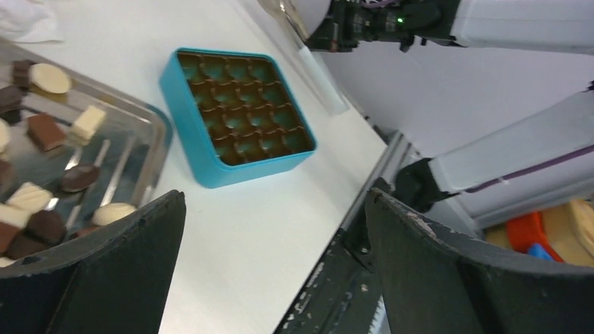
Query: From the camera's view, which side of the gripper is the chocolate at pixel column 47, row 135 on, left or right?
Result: left
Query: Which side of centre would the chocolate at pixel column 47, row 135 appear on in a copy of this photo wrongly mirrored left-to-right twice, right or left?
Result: left
